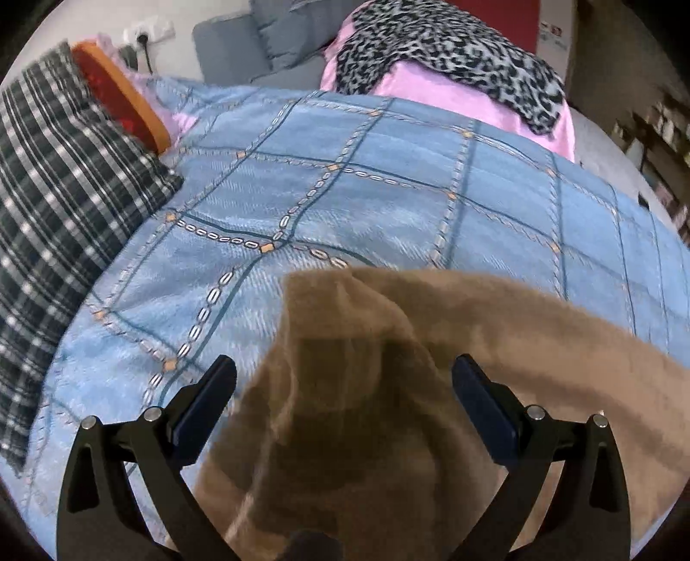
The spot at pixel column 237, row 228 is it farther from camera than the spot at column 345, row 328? yes
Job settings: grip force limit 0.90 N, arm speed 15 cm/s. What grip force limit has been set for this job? 0.90 N
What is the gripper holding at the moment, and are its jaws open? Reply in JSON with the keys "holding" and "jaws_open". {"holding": null, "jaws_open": true}
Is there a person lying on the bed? No, nobody is lying on the bed.
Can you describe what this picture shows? An open two-jawed gripper is over a bed with a blue denim-patterned cover and a brown cloth, with a plaid pillow on the left and a leopard-print fabric on something pink at the back.
